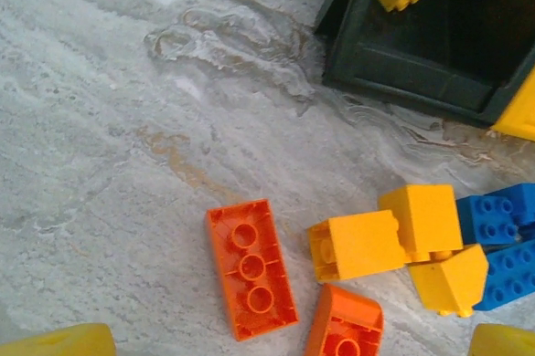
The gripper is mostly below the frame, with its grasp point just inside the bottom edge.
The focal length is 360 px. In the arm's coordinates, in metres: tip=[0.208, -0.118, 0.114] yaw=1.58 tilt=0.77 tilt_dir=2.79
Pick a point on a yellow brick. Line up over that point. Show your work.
Yellow brick: pixel (351, 246)
Where the gripper would land: (234, 326)
Gap right in the image ≈ 0.055 m
Gap up in the image ≈ 0.038 m
Image right, in the arm's axes = (cos(yaw), sin(yaw)) = (cos(1.58), sin(1.58)) = (-0.009, 1.000)
Image up, in the arm's axes = (-sin(yaw), cos(yaw)) = (-1.000, -0.009)
Move = gap right * image right + gap up * image up = 0.055 * (-0.009, 1.000) + 0.038 * (-1.000, -0.009) = (-0.038, 0.055) m
Target = tip + move = (0.208, -0.118) + (-0.038, 0.055) = (0.170, -0.063) m
Distance to move = sqrt((-0.038)^2 + 0.055^2) = 0.067 m
Lined up before moving (within 0.02 m)? 0.067 >= 0.02, so no
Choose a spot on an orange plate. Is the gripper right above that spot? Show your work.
Orange plate: pixel (241, 229)
Where the gripper would land: (234, 326)
Gap right in the image ≈ 0.001 m
Gap up in the image ≈ 0.047 m
Image right, in the arm's axes = (cos(yaw), sin(yaw)) = (cos(1.58), sin(1.58)) = (-0.009, 1.000)
Image up, in the arm's axes = (-sin(yaw), cos(yaw)) = (-1.000, -0.009)
Move = gap right * image right + gap up * image up = 0.001 * (-0.009, 1.000) + 0.047 * (-1.000, -0.009) = (-0.047, 0.001) m
Target = tip + move = (0.208, -0.118) + (-0.047, 0.001) = (0.161, -0.117) m
Distance to move = sqrt((-0.047)^2 + 0.001^2) = 0.047 m
Lined up (within 0.02 m)? 0.047 >= 0.02, so no
